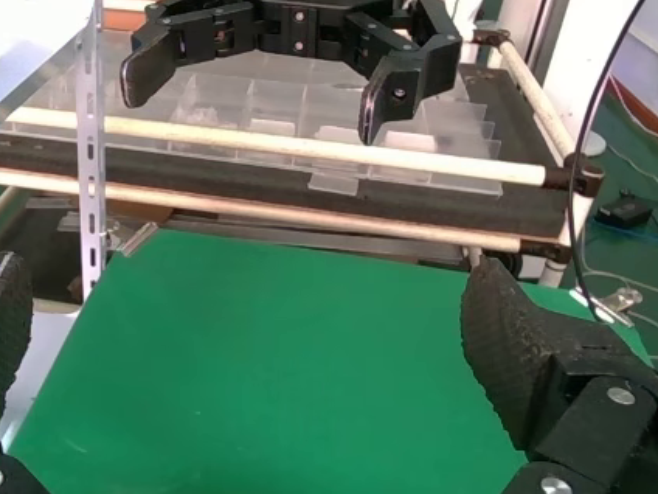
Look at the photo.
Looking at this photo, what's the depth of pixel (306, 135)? Looks like 43.0 inches.
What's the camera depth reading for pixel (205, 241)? It's roughly 32.7 inches from the lens.
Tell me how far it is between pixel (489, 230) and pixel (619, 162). My estimate is 95.3 inches.
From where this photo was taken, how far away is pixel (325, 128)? Its depth is about 44.2 inches.
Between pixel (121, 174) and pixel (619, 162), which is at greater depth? The more distant is pixel (619, 162).
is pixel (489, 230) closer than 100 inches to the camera yep
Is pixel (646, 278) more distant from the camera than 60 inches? yep
